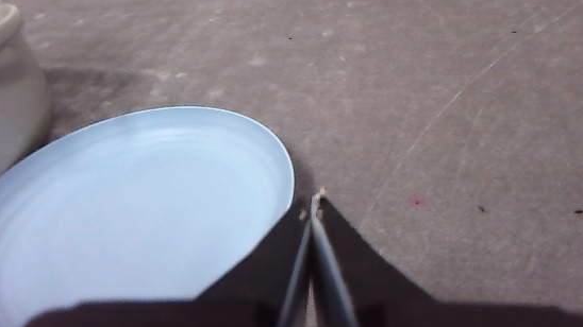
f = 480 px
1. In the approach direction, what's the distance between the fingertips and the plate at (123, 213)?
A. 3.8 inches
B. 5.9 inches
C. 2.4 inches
B. 5.9 inches
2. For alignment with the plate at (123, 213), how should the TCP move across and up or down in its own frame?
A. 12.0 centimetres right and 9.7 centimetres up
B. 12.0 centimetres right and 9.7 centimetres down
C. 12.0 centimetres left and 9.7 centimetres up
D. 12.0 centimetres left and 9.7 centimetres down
D. 12.0 centimetres left and 9.7 centimetres down
